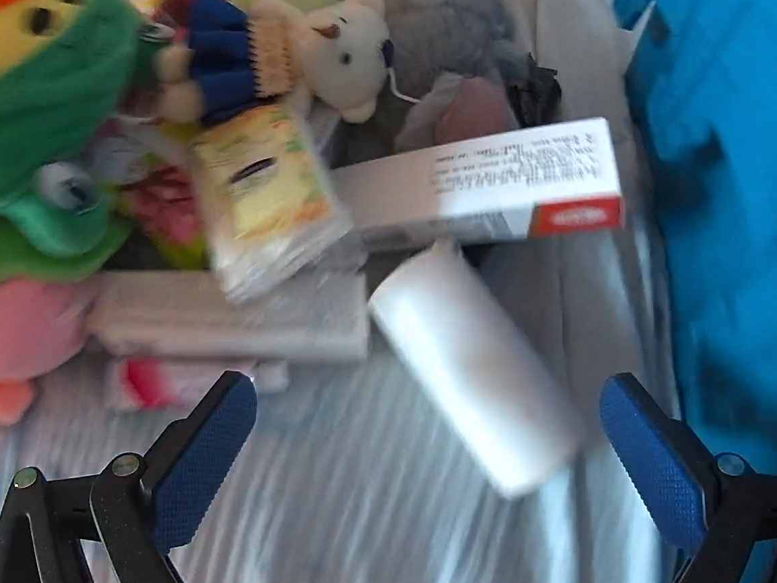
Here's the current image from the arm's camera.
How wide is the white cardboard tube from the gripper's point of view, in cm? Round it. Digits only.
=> 5
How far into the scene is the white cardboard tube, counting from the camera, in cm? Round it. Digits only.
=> 16
